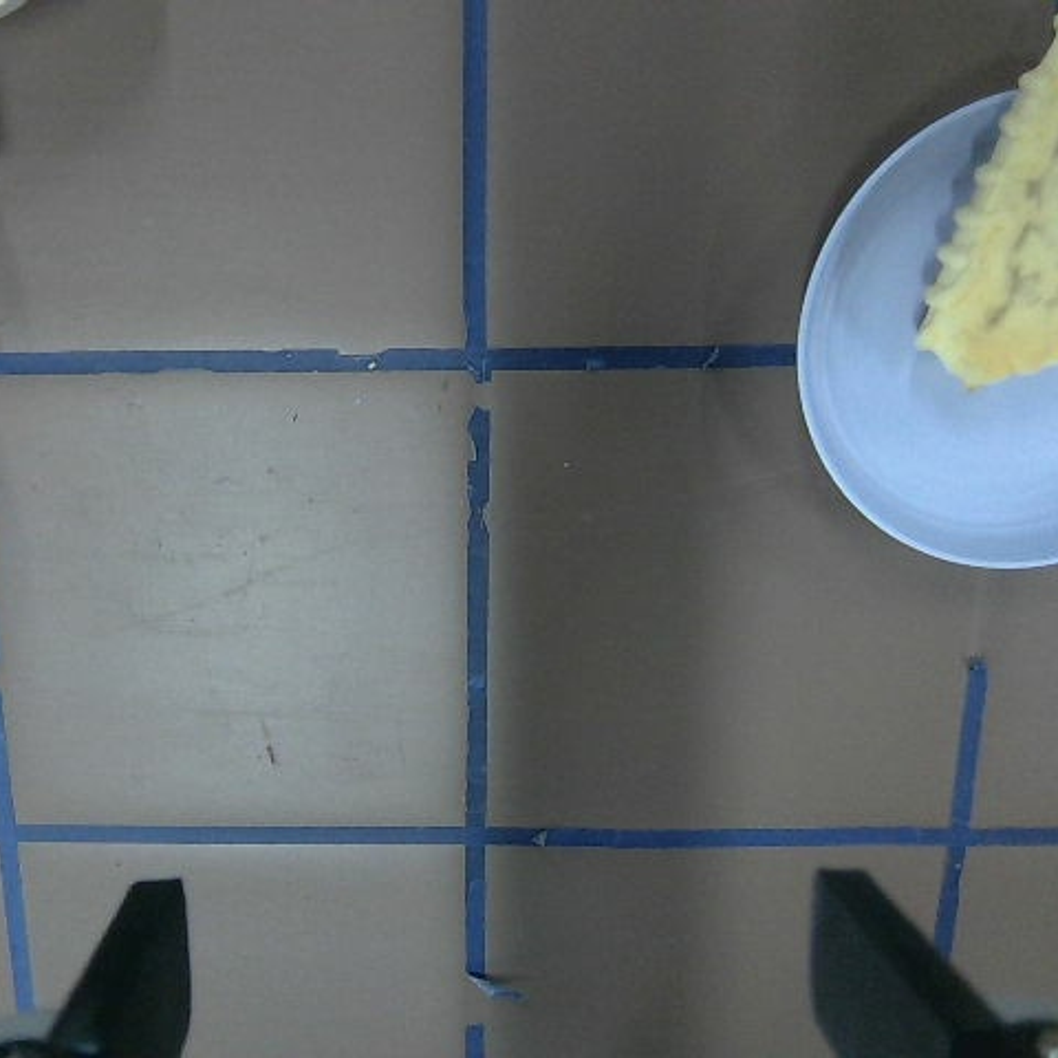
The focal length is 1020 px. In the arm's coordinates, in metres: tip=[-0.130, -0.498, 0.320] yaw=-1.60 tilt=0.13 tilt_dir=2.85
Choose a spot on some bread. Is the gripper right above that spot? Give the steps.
Bread: pixel (1037, 208)
Spot straight below the gripper: (461, 494)
Gap right in the picture ≈ 0.236 m
Gap up in the picture ≈ 0.126 m
Picture right, in the arm's axes = (cos(yaw), sin(yaw)) = (cos(-1.60), sin(-1.60)) = (-0.029, -1.000)
Picture up, in the arm's axes = (-sin(yaw), cos(yaw)) = (1.000, -0.029)
Move = gap right * picture right + gap up * picture up = 0.236 * (-0.029, -1.000) + 0.126 * (1.000, -0.029) = (0.119, -0.240) m
New position = tip + move = (-0.130, -0.498) + (0.119, -0.240) = (-0.011, -0.738) m
Distance to move = sqrt(0.119^2 + (-0.240)^2) = 0.268 m
Lined up (within 0.02 m)? 0.268 >= 0.02, so no
